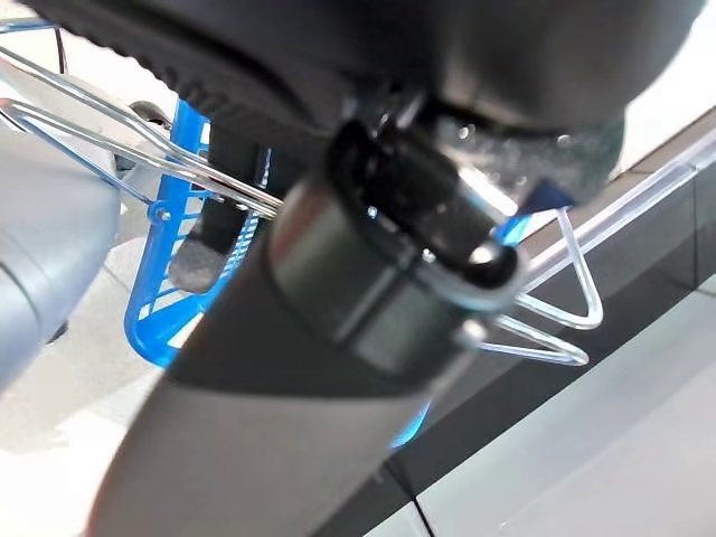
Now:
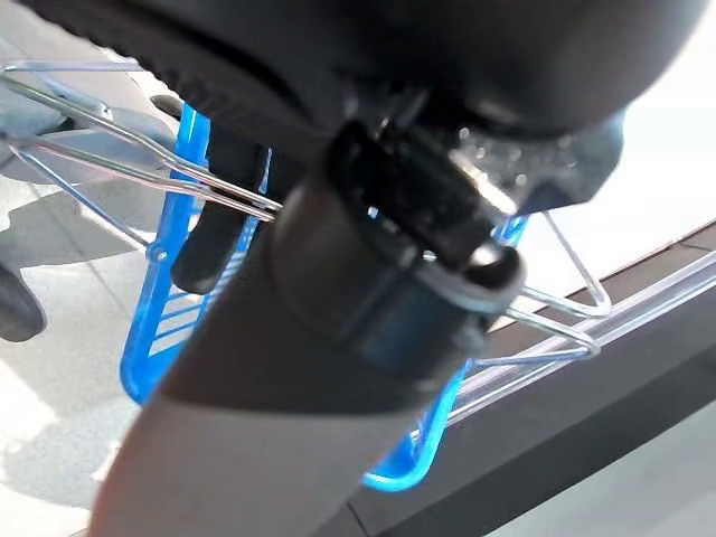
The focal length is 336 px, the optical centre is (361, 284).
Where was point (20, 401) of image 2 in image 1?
[55, 381]
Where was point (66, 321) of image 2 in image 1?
[84, 307]
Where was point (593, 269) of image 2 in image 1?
hidden
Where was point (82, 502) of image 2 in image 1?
hidden
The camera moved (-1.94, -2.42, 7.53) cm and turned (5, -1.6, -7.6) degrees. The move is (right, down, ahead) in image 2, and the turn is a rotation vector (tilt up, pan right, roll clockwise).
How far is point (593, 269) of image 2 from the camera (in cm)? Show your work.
In image 1: hidden, so can't triangulate
Depth ≈ 60.9 cm
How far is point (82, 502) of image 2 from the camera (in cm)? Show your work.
In image 1: hidden, so can't triangulate
Depth ≈ 51.8 cm
